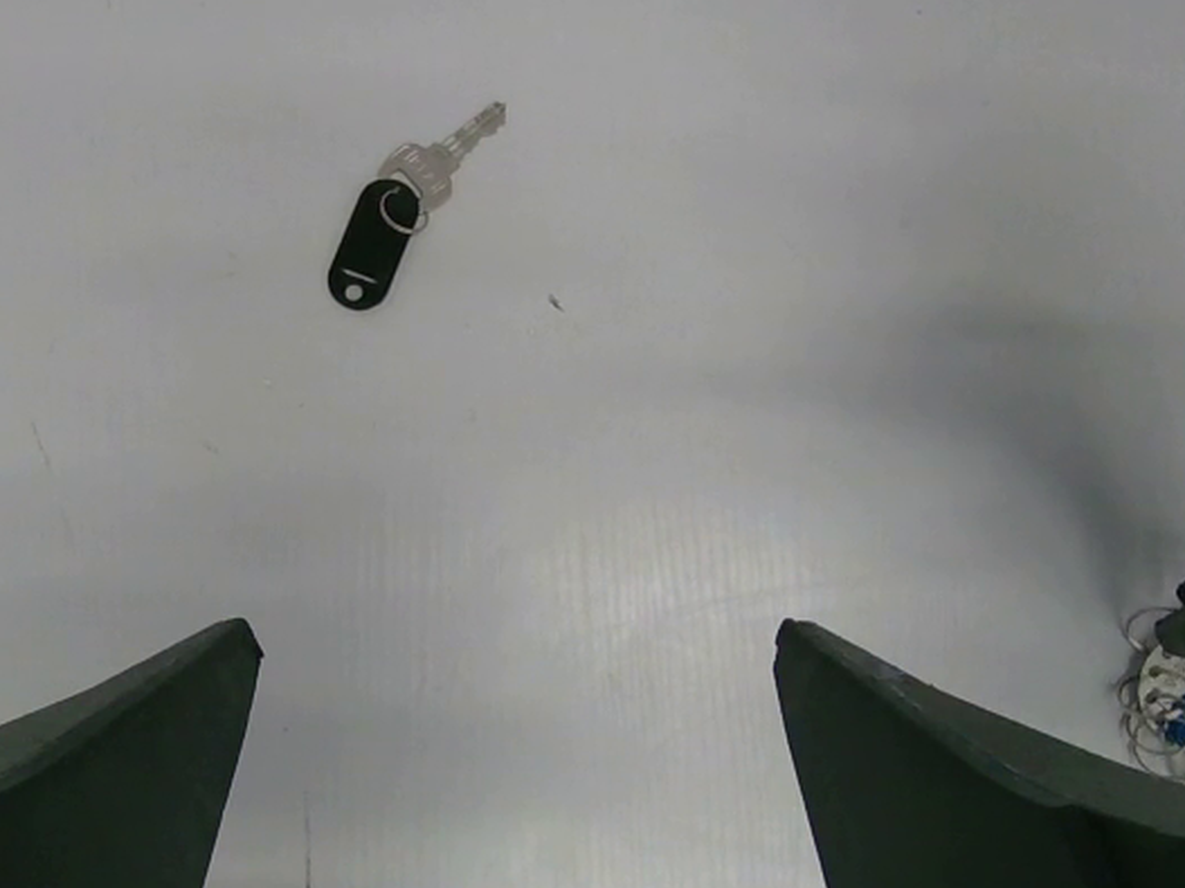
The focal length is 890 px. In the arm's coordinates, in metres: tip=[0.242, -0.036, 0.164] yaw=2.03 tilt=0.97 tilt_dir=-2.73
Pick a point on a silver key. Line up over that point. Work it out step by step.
Silver key: at (430, 167)
Spot straight below the gripper: (489, 621)
Offset right in the image ~ -0.021 m
Offset up in the image ~ 0.160 m
Image right, in the arm's axes = (cos(yaw), sin(yaw)) = (cos(2.03), sin(2.03)) = (-0.443, 0.896)
Image up, in the arm's axes = (-sin(yaw), cos(yaw)) = (-0.896, -0.443)
Move = offset right * image right + offset up * image up = -0.021 * (-0.443, 0.896) + 0.160 * (-0.896, -0.443) = (-0.134, -0.090) m
Goal = tip + move = (0.242, -0.036) + (-0.134, -0.090) = (0.108, -0.126) m
Distance to move = sqrt((-0.134)**2 + (-0.090)**2) = 0.161 m
Lined up before the move (within 0.02 m)? 0.161 >= 0.02, so no
